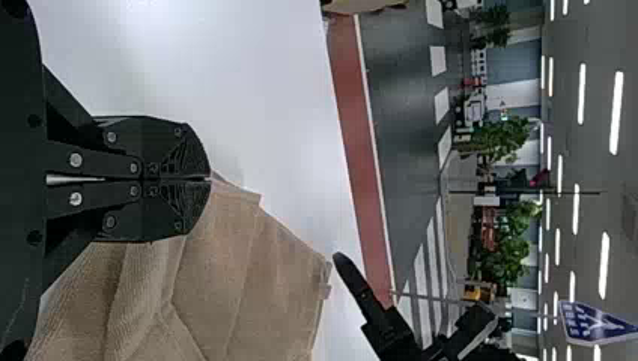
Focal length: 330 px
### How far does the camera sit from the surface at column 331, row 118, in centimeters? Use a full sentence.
Looking through the camera, the surface at column 331, row 118 is about 63.1 centimeters away.

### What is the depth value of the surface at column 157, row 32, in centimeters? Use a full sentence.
The z-distance from the camera to the surface at column 157, row 32 is 32.6 centimeters.

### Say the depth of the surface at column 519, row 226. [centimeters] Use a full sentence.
The camera is separated from the surface at column 519, row 226 by 1130.4 centimeters.

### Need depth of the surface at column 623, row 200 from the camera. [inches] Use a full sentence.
The camera is separated from the surface at column 623, row 200 by 186.1 inches.

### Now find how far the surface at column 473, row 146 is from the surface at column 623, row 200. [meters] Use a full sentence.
distance from the surface at column 623, row 200 to the surface at column 473, row 146 is roughly 3.560 meters

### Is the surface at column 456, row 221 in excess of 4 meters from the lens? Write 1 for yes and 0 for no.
1

